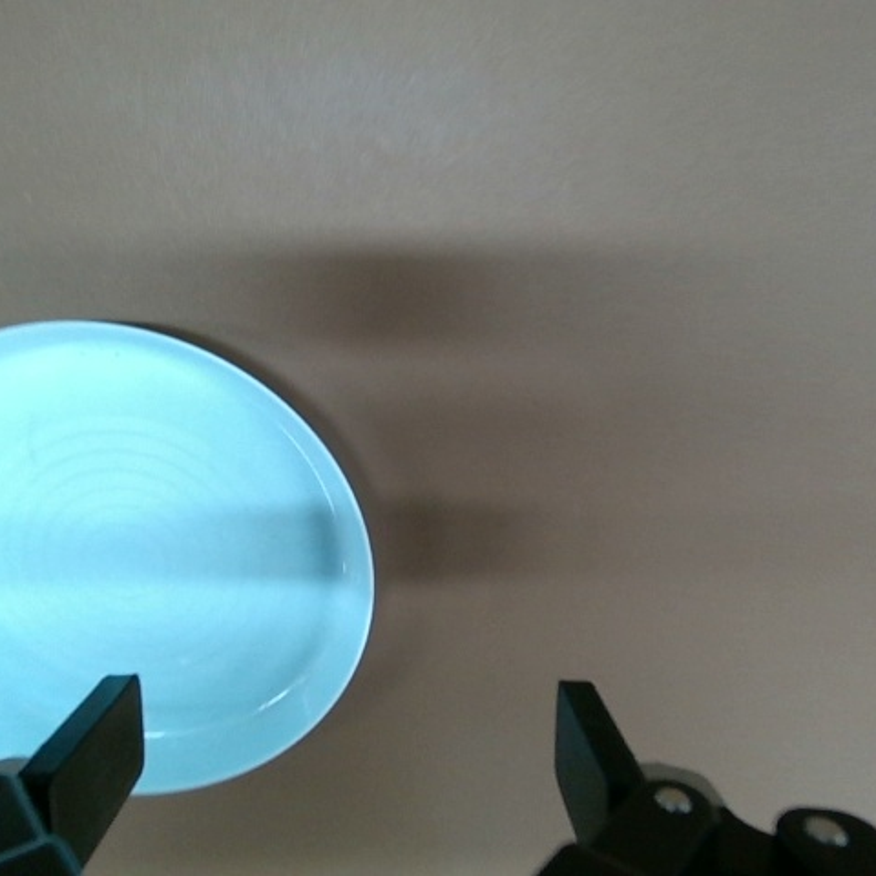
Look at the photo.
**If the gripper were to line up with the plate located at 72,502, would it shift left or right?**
My answer: left.

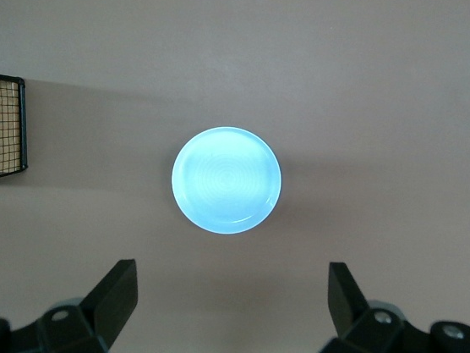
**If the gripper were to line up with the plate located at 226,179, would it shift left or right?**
My answer: left.

